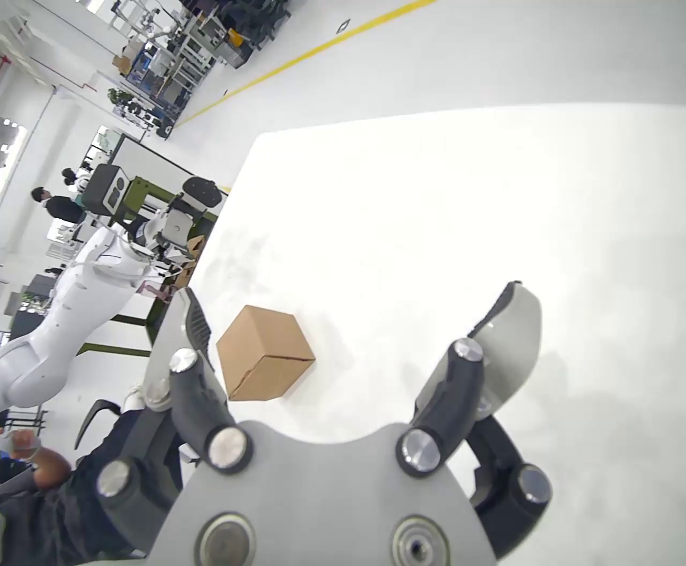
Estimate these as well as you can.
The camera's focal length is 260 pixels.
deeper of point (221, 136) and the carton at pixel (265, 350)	point (221, 136)
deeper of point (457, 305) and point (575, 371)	point (457, 305)
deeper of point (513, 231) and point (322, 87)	point (322, 87)
